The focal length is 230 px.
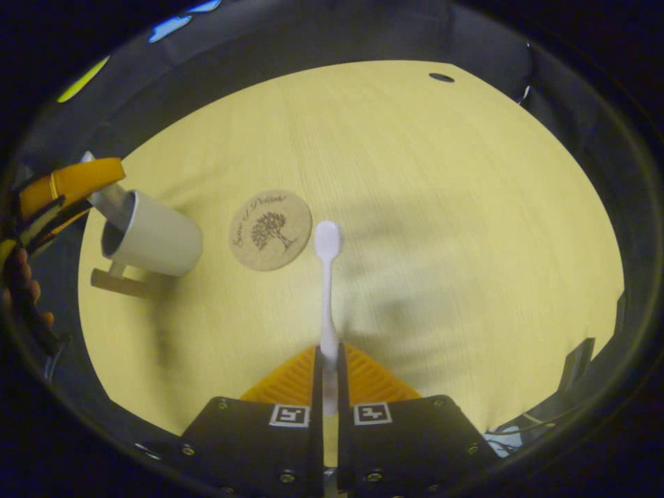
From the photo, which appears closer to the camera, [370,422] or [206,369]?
[370,422]

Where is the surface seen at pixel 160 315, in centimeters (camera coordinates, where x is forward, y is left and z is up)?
(22.1, 22.3, -9.2)

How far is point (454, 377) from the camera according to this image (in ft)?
0.49

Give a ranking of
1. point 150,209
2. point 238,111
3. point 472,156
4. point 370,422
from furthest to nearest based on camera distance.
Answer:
point 238,111, point 472,156, point 150,209, point 370,422

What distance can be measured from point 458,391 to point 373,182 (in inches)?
9.81

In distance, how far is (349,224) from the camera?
0.22 meters

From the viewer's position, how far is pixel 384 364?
0.17m

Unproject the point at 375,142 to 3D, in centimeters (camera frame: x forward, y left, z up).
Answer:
(25.8, -5.7, 15.5)

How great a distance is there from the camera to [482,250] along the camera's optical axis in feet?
0.60

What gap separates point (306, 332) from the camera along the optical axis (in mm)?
187

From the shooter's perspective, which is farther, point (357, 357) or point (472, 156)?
point (472, 156)

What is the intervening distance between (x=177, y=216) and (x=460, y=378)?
334mm

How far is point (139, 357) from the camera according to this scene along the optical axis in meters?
0.21

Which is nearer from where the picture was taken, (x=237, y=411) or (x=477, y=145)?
(x=237, y=411)

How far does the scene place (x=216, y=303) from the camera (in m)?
0.21

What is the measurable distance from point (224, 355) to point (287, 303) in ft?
0.31

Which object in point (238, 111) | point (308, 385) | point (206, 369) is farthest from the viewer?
point (238, 111)

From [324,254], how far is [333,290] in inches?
2.67

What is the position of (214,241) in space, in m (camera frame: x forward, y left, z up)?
(0.238, 0.134, 0.013)

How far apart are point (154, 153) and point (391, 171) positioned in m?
0.54

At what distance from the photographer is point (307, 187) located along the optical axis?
0.24 m

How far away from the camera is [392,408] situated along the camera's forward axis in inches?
2.56

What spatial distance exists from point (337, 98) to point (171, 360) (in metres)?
0.52
